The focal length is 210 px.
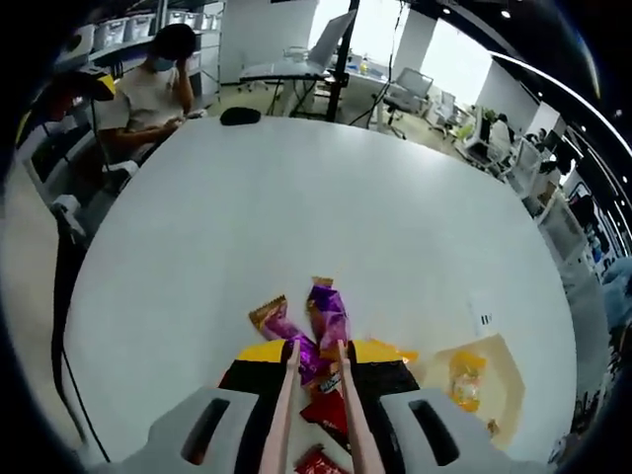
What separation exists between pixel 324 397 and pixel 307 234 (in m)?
0.178

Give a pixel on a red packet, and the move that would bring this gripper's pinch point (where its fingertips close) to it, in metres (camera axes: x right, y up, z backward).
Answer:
[331,410], offset (-0.002, -0.080, -0.003)

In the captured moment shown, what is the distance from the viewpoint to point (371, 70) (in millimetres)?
1554

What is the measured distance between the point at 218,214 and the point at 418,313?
0.887ft

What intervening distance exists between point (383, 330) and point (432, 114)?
15.233 ft

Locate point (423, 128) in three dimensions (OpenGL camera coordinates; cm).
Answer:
(186.7, 208.2, -302.5)

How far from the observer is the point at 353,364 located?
8.3 centimetres

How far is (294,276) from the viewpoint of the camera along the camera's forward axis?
215 mm

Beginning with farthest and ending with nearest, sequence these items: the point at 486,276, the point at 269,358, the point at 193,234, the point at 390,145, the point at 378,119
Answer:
the point at 378,119 → the point at 390,145 → the point at 486,276 → the point at 193,234 → the point at 269,358

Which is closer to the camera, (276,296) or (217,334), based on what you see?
(217,334)

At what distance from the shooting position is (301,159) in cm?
34.3

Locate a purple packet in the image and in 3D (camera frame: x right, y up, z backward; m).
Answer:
[314, 360], at (-0.004, -0.098, -0.155)

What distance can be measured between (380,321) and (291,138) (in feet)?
1.206

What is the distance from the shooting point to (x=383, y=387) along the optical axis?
6.4cm

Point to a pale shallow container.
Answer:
(499, 360)

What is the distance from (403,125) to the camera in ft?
9.222

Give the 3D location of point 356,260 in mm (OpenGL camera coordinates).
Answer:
(43, -19, -239)

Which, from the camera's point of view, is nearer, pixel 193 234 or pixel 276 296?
pixel 276 296

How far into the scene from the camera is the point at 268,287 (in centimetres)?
20.2

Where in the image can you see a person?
(148, 94)

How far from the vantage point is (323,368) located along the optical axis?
153 mm

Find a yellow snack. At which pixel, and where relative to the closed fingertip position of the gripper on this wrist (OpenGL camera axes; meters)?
(466,380), offset (0.143, -0.088, -0.015)
